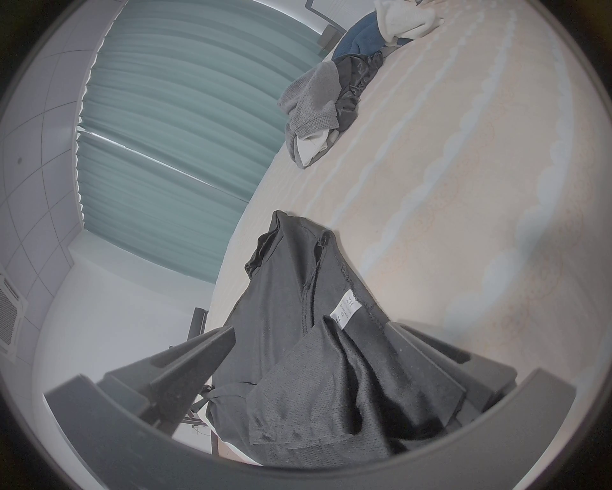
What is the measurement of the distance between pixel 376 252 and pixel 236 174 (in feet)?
5.562

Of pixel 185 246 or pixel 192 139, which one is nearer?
pixel 192 139

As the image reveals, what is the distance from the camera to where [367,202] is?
153 millimetres

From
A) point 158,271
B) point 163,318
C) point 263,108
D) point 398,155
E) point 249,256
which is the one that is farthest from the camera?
point 158,271

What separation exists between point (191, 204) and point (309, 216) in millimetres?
1900

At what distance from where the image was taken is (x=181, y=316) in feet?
6.204

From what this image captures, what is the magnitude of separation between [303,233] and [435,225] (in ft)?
0.536

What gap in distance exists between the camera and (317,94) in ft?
0.779

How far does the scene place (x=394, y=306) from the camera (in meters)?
0.097

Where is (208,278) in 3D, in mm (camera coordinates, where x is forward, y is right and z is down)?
(2430, -1566, 542)

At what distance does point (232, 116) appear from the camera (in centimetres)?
113.0

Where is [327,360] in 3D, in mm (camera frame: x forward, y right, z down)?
(107, 17, 85)

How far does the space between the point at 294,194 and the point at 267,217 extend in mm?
163

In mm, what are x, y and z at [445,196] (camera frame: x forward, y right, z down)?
(87, 93, -33)

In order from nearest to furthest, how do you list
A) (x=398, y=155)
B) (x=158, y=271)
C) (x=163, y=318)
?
(x=398, y=155)
(x=163, y=318)
(x=158, y=271)

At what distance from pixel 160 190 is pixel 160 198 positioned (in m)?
0.100

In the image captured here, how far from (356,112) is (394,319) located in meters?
0.333

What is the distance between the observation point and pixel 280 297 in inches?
8.71

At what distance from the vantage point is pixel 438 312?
0.235 feet

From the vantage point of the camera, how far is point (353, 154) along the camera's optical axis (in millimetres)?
206

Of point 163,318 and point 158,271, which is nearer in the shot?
point 163,318

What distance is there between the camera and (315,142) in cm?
27.9

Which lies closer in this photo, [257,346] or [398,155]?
[398,155]
